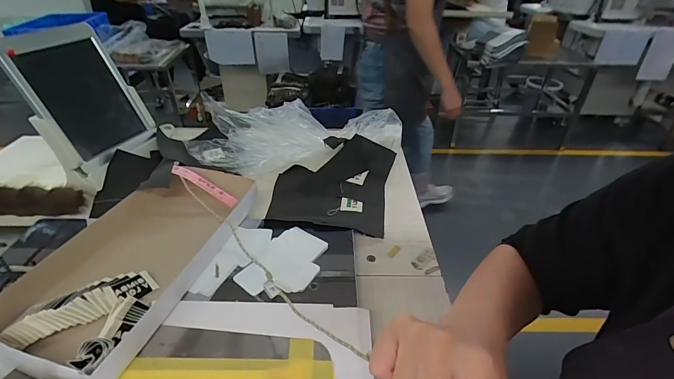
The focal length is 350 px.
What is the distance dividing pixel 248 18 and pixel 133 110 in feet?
5.852

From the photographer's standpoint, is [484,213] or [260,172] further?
[484,213]

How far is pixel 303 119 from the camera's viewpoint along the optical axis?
2.068ft

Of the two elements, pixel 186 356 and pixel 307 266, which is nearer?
pixel 186 356

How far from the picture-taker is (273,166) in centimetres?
58.7

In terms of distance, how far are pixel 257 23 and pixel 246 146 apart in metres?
1.871

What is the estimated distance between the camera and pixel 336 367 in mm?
340

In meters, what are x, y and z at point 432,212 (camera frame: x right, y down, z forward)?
(0.523, 0.125, 1.923)

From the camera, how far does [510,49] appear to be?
239.6 cm

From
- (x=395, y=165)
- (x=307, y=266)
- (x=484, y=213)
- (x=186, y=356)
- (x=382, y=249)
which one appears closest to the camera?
(x=186, y=356)

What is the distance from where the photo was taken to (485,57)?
254.7 cm

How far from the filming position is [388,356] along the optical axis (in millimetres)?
221

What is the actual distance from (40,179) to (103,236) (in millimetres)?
279

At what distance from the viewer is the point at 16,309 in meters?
0.379

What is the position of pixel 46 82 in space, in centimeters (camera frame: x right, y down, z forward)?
(-42.2, -15.5, 51.3)

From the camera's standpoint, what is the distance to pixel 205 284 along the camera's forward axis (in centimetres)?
41.9

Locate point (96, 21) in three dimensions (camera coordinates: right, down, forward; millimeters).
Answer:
(-1400, -975, 2052)

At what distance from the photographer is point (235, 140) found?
23.30 inches

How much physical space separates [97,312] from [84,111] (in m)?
0.345

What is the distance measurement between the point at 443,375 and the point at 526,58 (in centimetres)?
278.9

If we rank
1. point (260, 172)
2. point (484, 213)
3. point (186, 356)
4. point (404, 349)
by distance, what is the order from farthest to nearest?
point (484, 213) > point (260, 172) > point (186, 356) > point (404, 349)

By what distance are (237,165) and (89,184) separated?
23.5 centimetres

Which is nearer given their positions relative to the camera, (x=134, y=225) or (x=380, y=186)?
(x=134, y=225)
